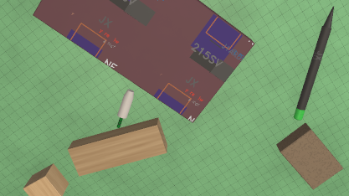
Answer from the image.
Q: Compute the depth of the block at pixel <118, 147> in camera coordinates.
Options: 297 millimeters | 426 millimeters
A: 426 millimeters
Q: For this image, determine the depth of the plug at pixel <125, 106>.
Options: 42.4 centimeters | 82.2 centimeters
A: 42.4 centimeters
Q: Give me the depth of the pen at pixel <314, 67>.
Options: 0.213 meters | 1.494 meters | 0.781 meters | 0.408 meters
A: 0.408 meters
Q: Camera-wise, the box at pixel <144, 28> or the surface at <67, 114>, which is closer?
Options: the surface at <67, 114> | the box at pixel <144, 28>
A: the box at pixel <144, 28>
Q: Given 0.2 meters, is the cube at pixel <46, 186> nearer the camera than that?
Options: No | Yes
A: No
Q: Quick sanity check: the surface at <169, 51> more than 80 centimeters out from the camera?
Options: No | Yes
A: No
